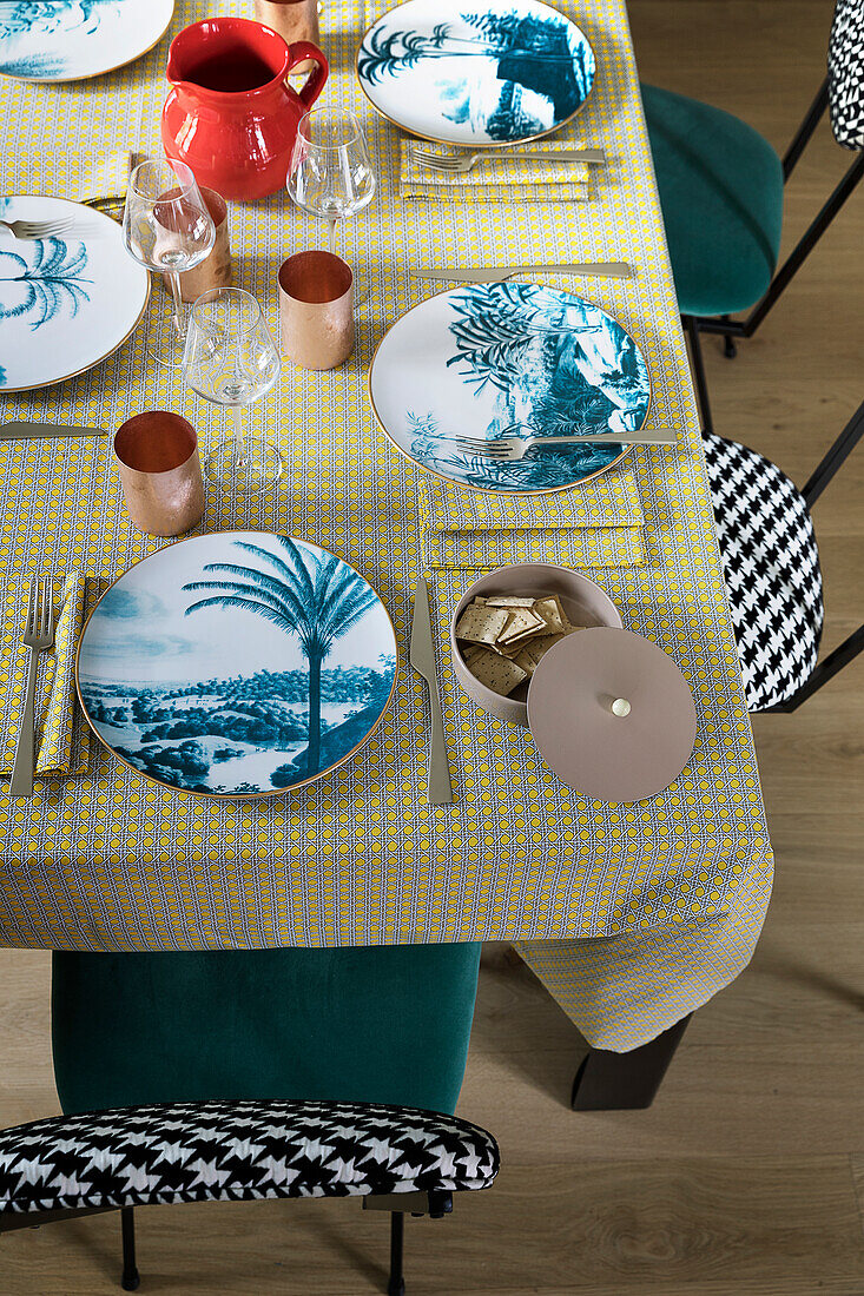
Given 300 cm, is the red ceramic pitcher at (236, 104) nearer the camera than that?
Yes

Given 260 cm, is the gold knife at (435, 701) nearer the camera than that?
Yes

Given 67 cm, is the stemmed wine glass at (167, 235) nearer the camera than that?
No

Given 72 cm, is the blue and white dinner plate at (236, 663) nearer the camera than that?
No

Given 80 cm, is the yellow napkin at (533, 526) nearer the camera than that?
No

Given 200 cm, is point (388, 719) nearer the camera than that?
Yes

